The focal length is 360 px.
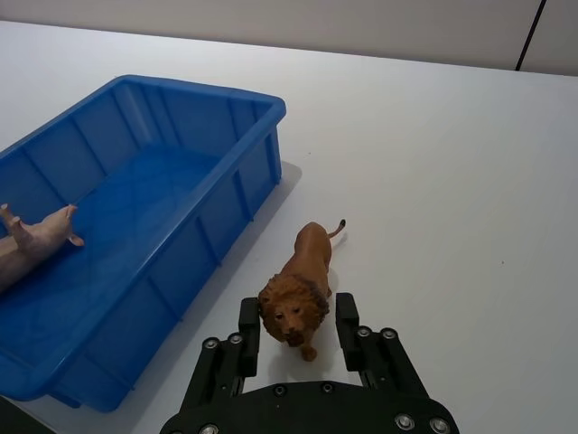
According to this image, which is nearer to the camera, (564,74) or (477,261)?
(477,261)

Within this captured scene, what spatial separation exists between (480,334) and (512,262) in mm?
62

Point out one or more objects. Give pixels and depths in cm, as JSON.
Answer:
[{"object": "blue box", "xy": [257, 173], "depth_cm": 27.6}, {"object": "white tabletop", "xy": [433, 181], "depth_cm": 30.1}, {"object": "pink pig", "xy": [32, 237], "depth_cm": 25.0}]

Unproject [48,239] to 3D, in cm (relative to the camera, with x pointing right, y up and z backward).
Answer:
(-17.6, -1.6, -25.9)

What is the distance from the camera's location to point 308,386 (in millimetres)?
112

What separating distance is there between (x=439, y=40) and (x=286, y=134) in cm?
23.2

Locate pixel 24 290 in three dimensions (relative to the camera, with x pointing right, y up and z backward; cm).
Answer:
(-19.3, -5.4, -25.9)

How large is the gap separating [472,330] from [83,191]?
12.85 inches

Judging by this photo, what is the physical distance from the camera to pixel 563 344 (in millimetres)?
203

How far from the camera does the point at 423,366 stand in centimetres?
20.3

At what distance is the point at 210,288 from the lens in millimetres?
249

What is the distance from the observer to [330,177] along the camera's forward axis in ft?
1.036

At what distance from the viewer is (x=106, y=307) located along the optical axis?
0.168 m

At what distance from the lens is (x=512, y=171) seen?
0.985ft

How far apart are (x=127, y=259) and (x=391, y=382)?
219mm

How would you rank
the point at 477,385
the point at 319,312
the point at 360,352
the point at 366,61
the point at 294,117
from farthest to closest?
the point at 366,61 > the point at 294,117 > the point at 477,385 > the point at 319,312 > the point at 360,352

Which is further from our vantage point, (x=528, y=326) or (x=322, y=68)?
(x=322, y=68)

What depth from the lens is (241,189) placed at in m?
0.257
